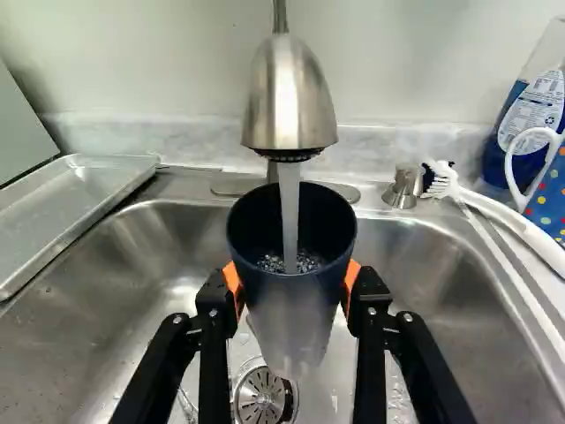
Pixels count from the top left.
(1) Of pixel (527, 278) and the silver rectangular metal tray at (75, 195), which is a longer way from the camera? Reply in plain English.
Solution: Ranking pixel (527, 278) and the silver rectangular metal tray at (75, 195) by depth, the farther comes out as the silver rectangular metal tray at (75, 195).
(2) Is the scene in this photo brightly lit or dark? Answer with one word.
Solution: Bright
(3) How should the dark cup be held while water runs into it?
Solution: Keep it upright with a steady, gentle grip so it doesn't slip or spill.
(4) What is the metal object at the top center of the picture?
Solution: A faucet head
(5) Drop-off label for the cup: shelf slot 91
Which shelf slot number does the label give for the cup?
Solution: The label says the cup goes in shelf slot 91.
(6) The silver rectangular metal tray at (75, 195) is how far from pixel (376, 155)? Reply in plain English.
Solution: The actual distance between pixel (376, 155) and the silver rectangular metal tray at (75, 195) is close to 58.4 cm.
